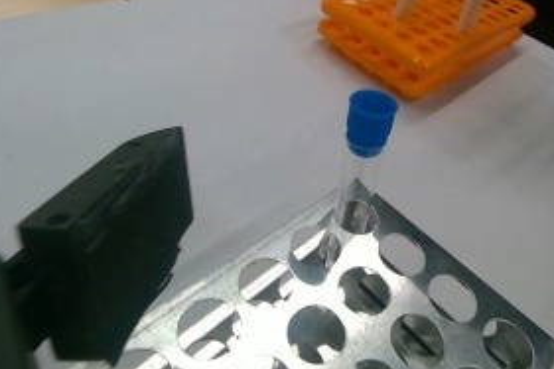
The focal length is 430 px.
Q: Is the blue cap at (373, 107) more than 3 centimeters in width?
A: no
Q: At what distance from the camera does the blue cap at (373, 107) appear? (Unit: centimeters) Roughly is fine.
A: about 14 centimeters
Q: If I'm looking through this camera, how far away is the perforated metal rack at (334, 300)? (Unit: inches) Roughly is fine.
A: about 6 inches
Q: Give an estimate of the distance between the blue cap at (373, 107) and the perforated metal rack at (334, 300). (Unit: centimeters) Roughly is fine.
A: about 7 centimeters
